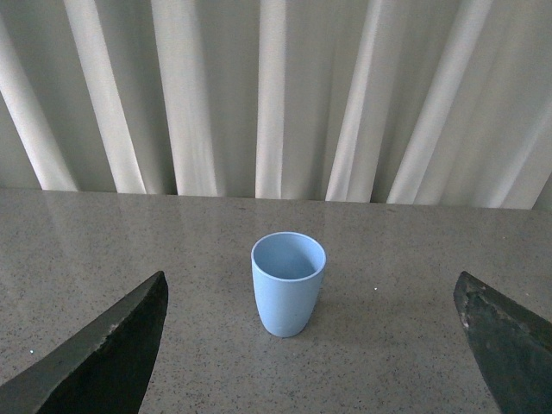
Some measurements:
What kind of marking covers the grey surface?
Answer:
Fine speckles
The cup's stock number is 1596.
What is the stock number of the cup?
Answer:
1596
In this image, is the cup located at (x=289, y=283) over 30 inches away from the camera? (Y/N)
Answer:
N.
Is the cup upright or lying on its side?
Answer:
The cup is standing upright.
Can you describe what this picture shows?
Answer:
A light blue cup stands on a speckled grey surface in front of a pale curtain, with two dark gripper fingers at the lower corners.
